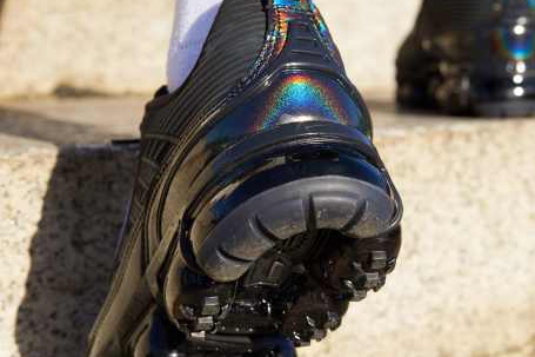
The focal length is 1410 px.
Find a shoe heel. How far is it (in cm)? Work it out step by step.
Position in the image: (289, 209)
Edges: (186, 242), (386, 180)
Span in pixels = √((386 − 186)² + (242 − 180)²) = 209 px
Real span ≈ 10.0 cm
Distance from the camera = focal length × real span ÷ span in pixels = 1410 × 10.0 ÷ 209 = 67.5 cm
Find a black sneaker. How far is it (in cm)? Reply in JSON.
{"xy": [481, 45], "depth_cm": 111.3}
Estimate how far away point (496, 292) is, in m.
1.063
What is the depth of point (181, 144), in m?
0.734
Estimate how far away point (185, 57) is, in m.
0.793
